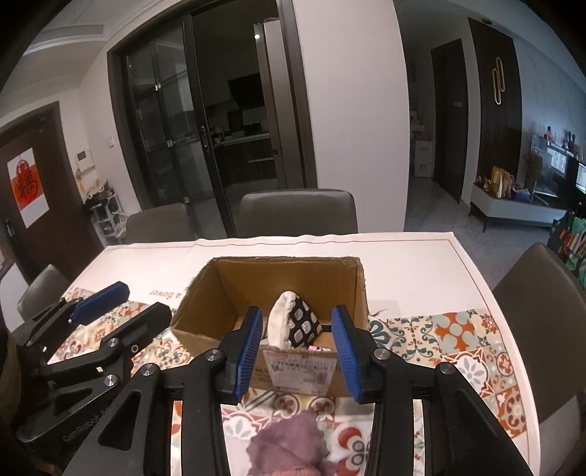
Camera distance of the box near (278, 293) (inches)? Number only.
14.2
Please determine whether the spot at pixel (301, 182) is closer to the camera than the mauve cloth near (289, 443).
nope
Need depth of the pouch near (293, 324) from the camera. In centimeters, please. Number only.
31.5
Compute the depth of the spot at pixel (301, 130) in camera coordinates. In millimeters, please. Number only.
1185
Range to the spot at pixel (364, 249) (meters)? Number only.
0.560
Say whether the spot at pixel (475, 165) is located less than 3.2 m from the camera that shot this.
yep
